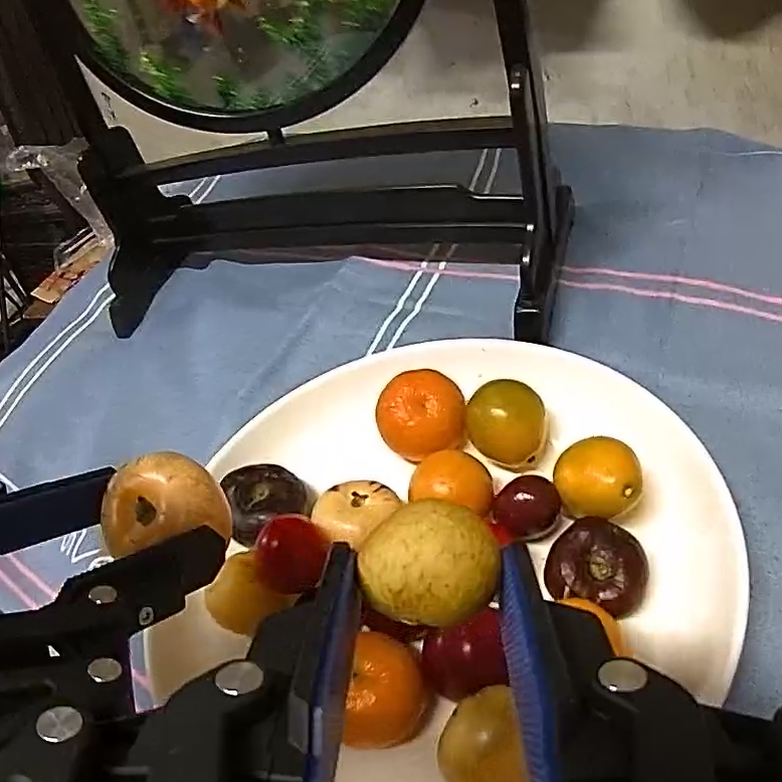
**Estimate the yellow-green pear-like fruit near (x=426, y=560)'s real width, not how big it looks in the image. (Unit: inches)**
1.1

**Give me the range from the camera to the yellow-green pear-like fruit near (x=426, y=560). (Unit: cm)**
11.2

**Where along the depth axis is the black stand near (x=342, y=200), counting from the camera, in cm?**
40.6

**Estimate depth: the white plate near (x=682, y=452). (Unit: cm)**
25.0

